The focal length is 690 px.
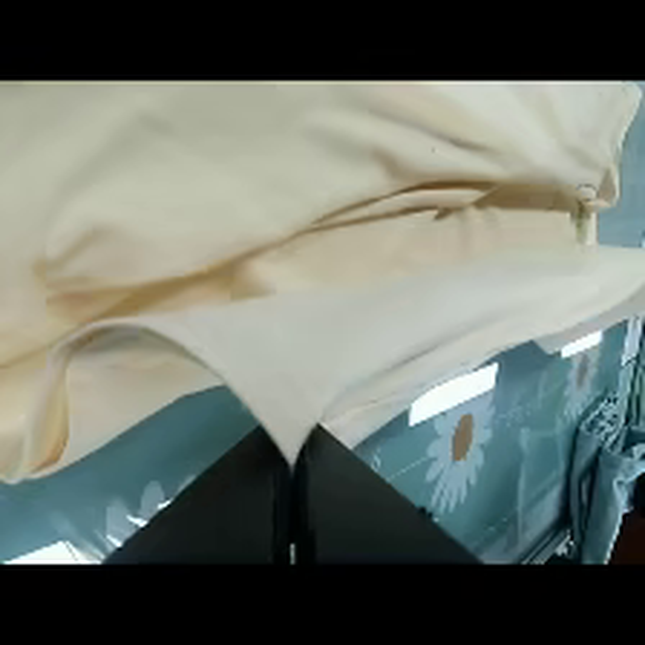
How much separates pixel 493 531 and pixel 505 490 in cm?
3.8

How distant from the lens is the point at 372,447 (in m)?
0.430

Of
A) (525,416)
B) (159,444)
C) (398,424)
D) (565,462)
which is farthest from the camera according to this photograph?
(565,462)

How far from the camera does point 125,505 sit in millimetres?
282

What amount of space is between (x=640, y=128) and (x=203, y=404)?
68.9 centimetres

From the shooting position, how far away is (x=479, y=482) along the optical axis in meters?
0.584

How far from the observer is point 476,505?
58.6 cm

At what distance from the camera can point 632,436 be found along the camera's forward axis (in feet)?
2.983

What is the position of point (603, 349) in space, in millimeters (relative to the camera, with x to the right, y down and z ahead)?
(365, 20, 833)

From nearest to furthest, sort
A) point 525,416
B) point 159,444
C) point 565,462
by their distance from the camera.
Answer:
point 159,444
point 525,416
point 565,462

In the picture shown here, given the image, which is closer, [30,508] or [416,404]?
[30,508]

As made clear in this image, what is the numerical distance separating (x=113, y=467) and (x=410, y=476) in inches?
10.06

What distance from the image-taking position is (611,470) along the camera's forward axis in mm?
800

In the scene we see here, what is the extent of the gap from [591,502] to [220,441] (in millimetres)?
647

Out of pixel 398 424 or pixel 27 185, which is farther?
pixel 398 424

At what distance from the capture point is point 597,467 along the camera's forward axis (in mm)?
816

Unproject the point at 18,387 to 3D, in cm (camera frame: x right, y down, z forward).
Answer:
(-9.4, 1.8, 23.0)

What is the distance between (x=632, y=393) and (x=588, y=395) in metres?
0.227

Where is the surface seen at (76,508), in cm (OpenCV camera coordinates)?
(-8.5, 6.7, 26.3)

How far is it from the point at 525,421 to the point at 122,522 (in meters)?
0.465

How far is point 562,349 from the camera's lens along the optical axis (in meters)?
0.703

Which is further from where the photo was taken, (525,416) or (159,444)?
(525,416)

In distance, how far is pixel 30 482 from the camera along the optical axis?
0.810 ft
